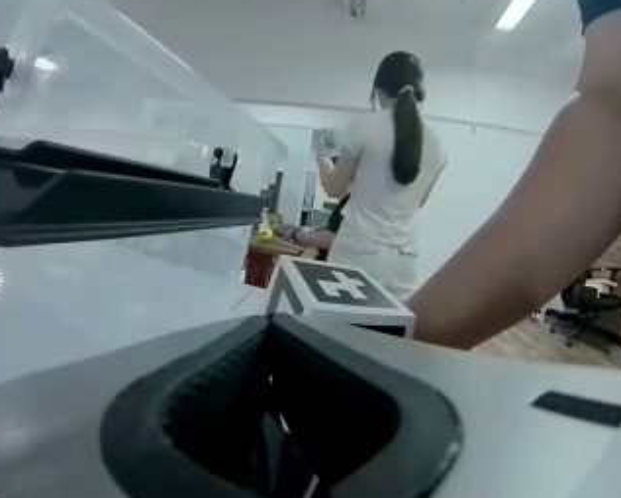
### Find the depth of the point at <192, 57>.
11 ft

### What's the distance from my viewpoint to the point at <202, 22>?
10 ft

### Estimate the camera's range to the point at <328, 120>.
17 ft

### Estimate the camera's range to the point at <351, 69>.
11 ft

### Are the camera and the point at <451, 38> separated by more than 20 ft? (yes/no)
No

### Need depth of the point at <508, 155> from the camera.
11 ft

